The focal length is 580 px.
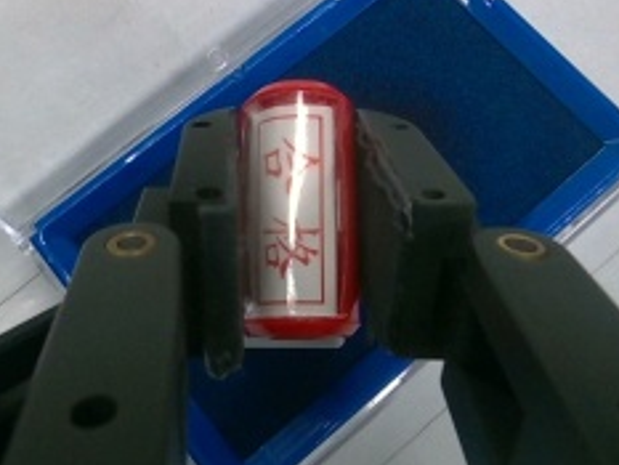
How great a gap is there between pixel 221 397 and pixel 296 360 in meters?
0.019

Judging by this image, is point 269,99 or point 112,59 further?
point 112,59

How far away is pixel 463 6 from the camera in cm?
15.3

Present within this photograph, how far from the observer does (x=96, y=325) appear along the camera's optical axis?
63 millimetres

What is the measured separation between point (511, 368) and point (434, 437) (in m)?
0.086

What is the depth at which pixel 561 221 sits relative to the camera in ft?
0.468

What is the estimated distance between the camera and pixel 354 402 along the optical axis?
0.133 m

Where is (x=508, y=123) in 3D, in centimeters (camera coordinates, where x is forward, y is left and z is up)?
(14.8, -4.9, 2.7)

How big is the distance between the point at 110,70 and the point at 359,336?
0.335 feet

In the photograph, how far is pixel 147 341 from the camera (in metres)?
0.062

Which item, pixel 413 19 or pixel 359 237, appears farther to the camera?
pixel 413 19

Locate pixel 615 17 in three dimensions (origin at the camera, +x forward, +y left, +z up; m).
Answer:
(0.171, -0.087, 0.062)

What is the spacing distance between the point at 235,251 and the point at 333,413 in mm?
62

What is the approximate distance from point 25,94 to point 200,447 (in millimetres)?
109

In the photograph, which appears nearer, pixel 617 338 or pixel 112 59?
pixel 617 338

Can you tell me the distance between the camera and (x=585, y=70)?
0.167m

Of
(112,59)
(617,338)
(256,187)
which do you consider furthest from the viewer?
(112,59)

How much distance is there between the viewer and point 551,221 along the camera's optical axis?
0.468 ft

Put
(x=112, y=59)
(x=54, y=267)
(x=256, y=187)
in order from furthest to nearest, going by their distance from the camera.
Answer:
(x=112, y=59), (x=54, y=267), (x=256, y=187)

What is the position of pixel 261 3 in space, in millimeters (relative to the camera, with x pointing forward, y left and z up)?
(167, 14, 67)

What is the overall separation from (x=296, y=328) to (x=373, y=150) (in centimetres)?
3.4

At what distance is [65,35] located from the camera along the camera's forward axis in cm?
16.2

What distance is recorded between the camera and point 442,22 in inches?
6.00
